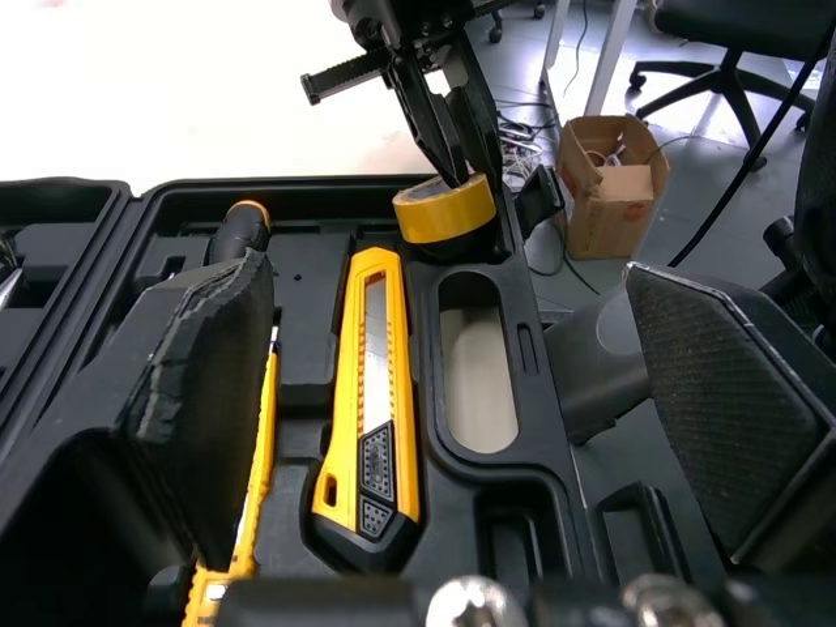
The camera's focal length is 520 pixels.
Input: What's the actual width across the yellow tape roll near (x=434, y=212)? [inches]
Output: 1.8 inches.
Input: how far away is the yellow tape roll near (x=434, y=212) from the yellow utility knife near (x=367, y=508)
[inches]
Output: 5.1 inches.
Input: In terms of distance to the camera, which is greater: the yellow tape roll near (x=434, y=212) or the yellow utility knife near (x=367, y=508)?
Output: The yellow tape roll.
